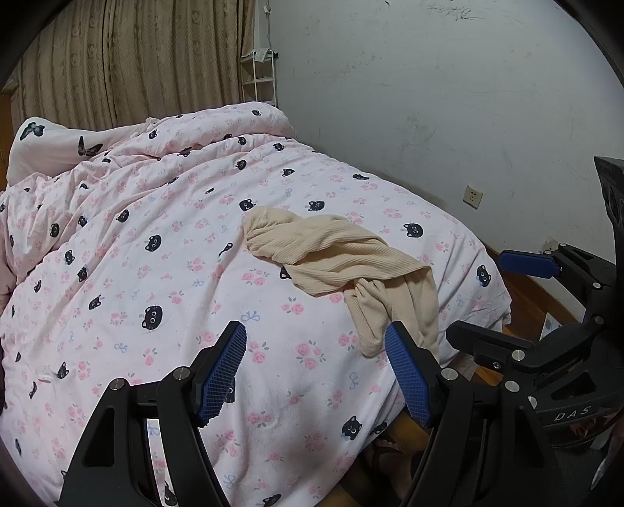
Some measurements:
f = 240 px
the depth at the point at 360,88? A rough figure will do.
107 cm

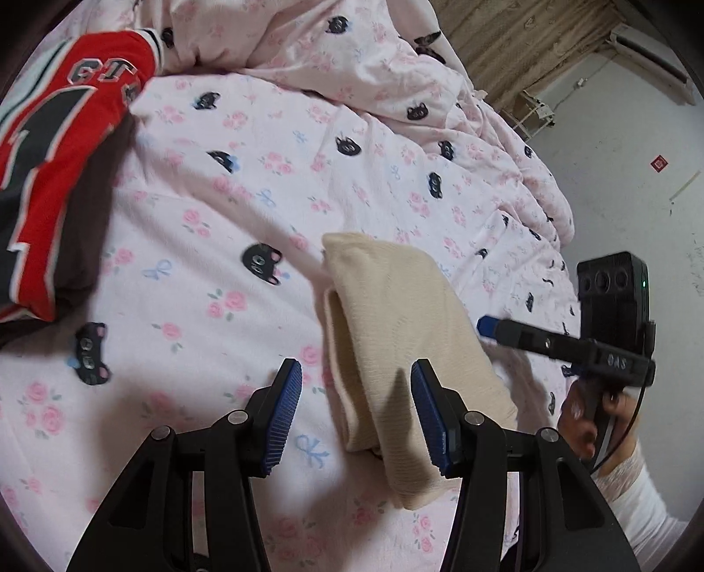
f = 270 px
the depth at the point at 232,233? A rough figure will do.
15 cm

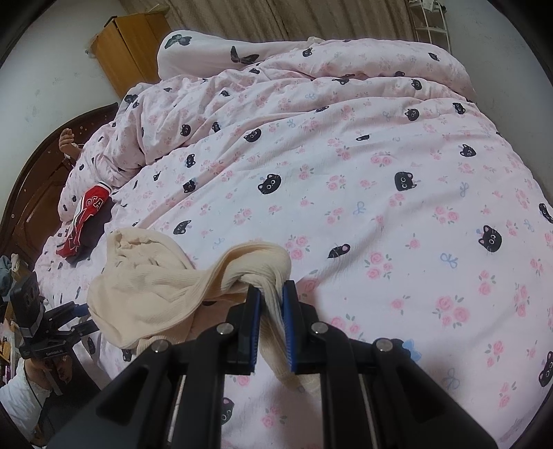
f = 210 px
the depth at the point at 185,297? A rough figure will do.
17 cm

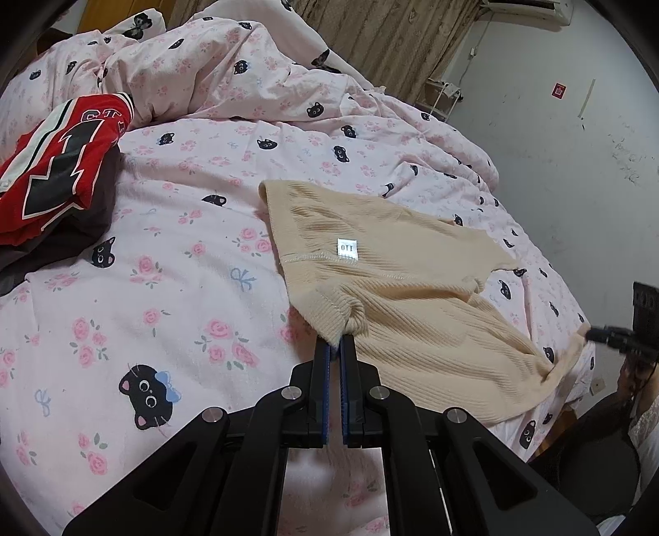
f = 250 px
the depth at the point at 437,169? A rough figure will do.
50 cm

